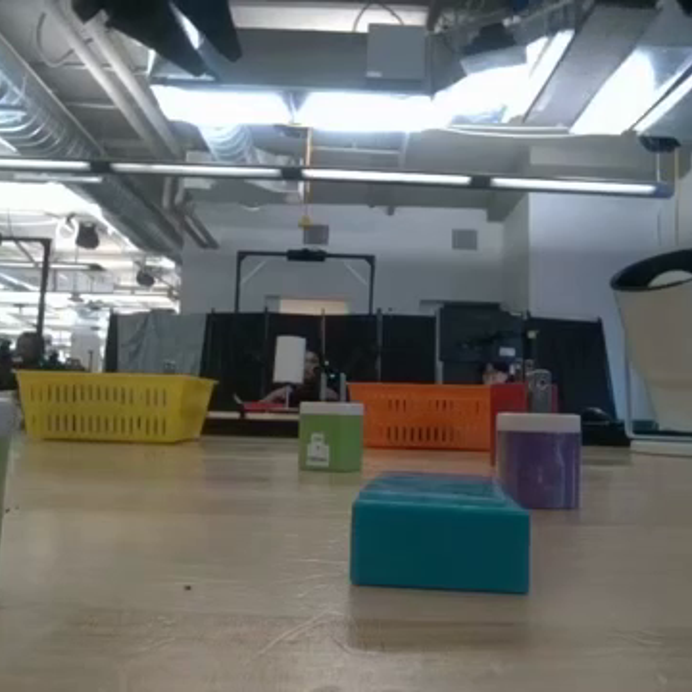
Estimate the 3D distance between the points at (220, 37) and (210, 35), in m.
0.008
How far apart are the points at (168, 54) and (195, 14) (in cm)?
7.4
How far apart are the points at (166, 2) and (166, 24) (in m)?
0.017
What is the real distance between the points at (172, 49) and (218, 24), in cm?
6.5
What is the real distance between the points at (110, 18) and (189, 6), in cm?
8.9
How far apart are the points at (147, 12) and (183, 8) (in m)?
0.070
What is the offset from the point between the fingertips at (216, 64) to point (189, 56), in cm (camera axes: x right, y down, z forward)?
-2.4, -1.0, 0.9
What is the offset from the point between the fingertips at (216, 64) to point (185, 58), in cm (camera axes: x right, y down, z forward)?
-2.7, -0.8, 0.7
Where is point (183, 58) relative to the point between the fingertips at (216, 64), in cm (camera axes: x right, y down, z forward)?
-2.8, -0.7, 0.6
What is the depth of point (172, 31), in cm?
51.0
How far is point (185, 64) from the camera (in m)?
0.519
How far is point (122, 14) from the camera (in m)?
0.484
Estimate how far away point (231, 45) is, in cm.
48.2
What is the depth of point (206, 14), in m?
0.455
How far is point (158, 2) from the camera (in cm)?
50.3
